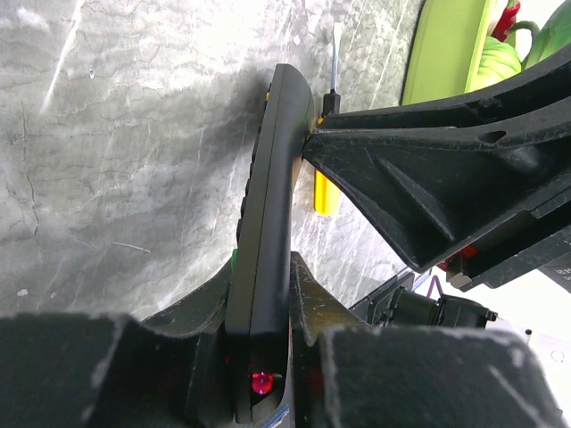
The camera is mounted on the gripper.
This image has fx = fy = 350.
From the lens, the spot at pixel x=238, y=289 is about 8.5cm away.
The range from the camera to the spot at pixel x=56, y=288 is 14.3cm.
Along the camera's viewing axis, the spot at pixel x=48, y=106 is 12.7cm out.
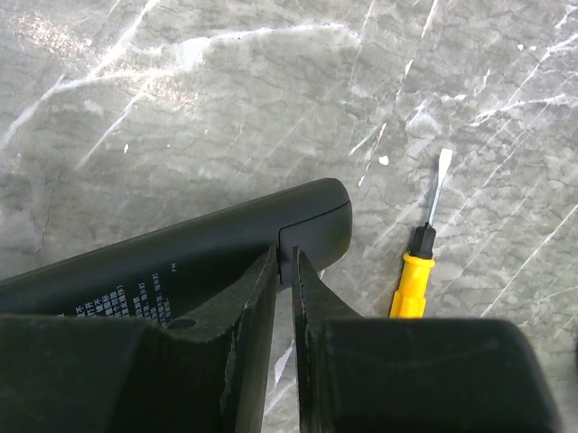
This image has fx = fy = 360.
From the lens, the spot at pixel x=394, y=165 is about 21.8cm away.
The range from the camera to the spot at pixel x=543, y=20 is 23.1cm.
Along the camera's viewing axis, the spot at pixel x=354, y=339 is 3.4cm out.
